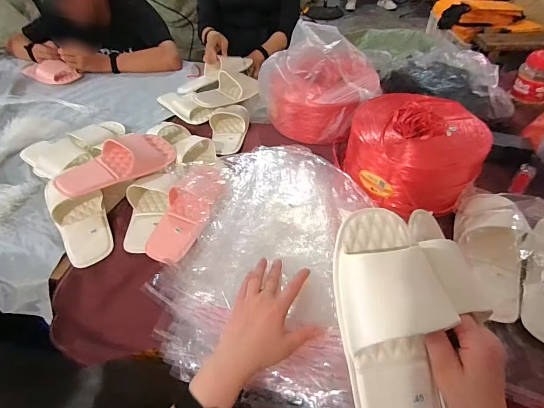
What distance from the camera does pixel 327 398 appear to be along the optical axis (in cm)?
41.0

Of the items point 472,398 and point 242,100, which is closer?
point 472,398

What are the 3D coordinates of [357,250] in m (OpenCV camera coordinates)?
(0.096, 0.052, 0.361)

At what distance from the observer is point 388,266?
1.105 ft

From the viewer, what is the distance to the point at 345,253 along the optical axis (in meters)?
0.353

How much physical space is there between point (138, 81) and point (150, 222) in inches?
30.41

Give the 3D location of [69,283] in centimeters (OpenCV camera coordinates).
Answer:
(-36.6, 14.5, 58.5)

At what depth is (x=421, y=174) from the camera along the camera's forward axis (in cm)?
63.4

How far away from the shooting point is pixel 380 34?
1459mm

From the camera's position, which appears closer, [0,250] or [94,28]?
[0,250]

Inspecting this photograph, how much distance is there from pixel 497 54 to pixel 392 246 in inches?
87.94

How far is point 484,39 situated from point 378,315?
236.0 cm

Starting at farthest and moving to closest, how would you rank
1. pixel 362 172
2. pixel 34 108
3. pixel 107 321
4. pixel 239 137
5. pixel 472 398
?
pixel 34 108, pixel 239 137, pixel 362 172, pixel 107 321, pixel 472 398

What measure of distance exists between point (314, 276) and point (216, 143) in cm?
47.2

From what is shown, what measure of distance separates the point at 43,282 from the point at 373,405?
1.932ft

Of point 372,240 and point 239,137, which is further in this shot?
point 239,137

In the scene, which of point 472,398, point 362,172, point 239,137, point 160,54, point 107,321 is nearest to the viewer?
point 472,398

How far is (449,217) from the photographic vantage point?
64.3 centimetres

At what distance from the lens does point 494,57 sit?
6.515ft

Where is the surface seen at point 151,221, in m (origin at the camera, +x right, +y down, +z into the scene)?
(-0.242, 0.034, 0.648)

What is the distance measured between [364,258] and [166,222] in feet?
1.390

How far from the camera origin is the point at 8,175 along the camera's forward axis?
0.782 meters

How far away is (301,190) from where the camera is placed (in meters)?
0.611
